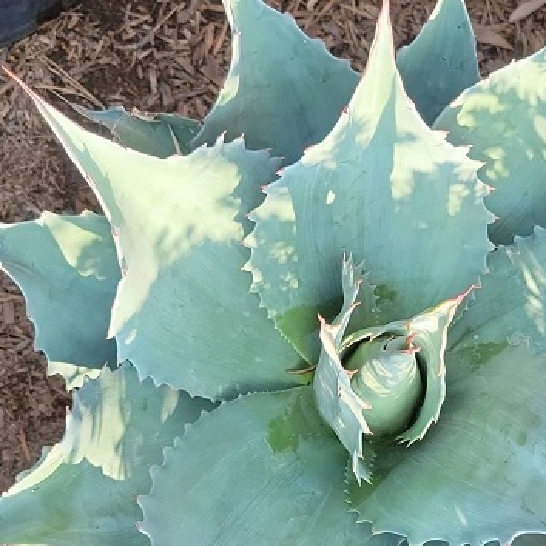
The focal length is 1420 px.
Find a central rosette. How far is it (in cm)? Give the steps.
Location: (381, 374)
Opposite edges: (357, 477), (395, 321)
Span in the image = sqrt((395 - 357)^2 + (477 - 321)^2) = 161 px
Real span ≈ 11.6 cm
Depth = focal length * real span / span in the image = 1420 * 11.6 / 161 = 102.3 cm
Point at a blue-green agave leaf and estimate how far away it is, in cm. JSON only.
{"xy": [255, 540], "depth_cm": 104.9}
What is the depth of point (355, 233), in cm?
108.1
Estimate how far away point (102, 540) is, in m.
1.10
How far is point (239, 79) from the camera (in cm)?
114.8
